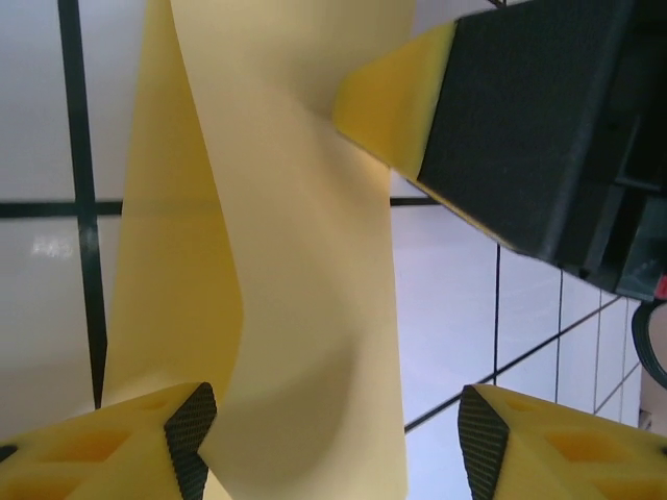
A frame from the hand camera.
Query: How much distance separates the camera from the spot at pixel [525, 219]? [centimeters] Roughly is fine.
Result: 9
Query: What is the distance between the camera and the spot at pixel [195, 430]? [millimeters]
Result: 83
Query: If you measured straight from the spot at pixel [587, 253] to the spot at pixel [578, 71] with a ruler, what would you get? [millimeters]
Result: 39
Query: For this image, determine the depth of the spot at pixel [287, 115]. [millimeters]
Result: 128
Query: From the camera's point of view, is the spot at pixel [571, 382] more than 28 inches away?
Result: no
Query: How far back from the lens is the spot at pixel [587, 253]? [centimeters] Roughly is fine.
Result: 9
